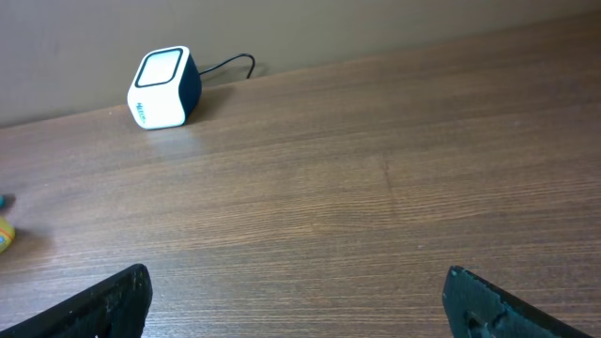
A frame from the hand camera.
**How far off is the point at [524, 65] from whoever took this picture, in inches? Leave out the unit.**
16.4

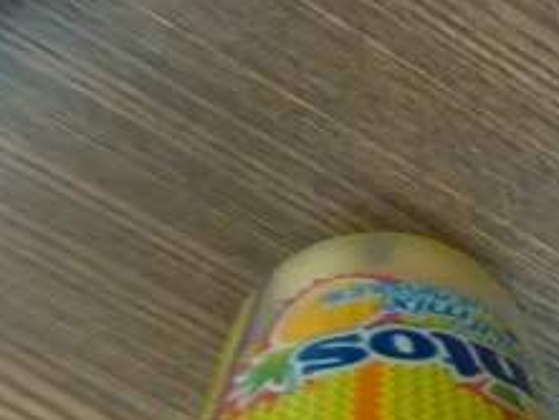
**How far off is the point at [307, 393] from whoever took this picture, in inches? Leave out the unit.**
3.8

